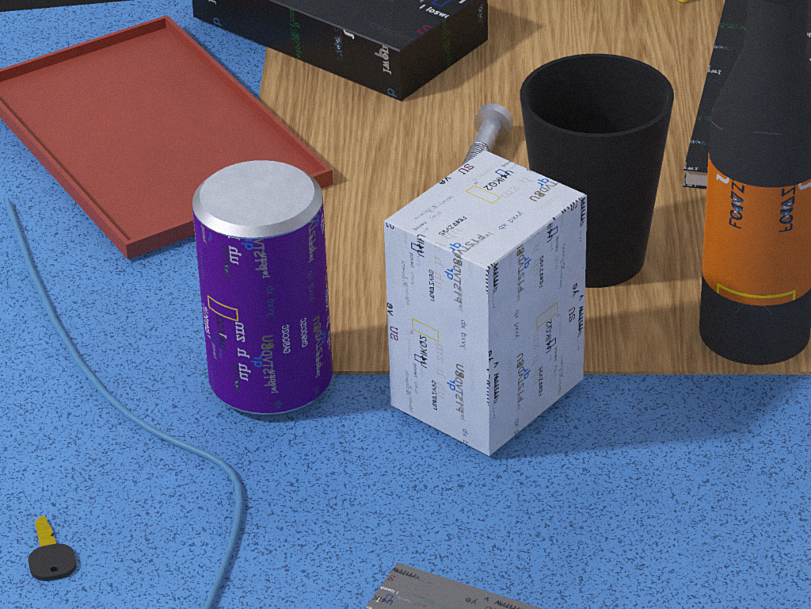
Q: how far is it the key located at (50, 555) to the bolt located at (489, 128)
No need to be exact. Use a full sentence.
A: A straight line from the key located at (50, 555) to the bolt located at (489, 128) would be 0.4 meters long.
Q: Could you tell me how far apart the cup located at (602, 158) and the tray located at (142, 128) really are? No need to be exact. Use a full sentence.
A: Taking depth into account, the cup located at (602, 158) and the tray located at (142, 128) are 0.3 meters apart.
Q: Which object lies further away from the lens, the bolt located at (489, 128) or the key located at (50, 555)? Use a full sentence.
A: For the bolt located at (489, 128) versus the key located at (50, 555), the deeper object is the bolt.
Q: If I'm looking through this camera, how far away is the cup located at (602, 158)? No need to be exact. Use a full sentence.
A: Relative to the camera, the cup located at (602, 158) sits at a depth of 1.3 meters.
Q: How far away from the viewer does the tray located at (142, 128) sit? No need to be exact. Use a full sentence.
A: The camera sees the tray located at (142, 128) at a depth of 1.5 meters.
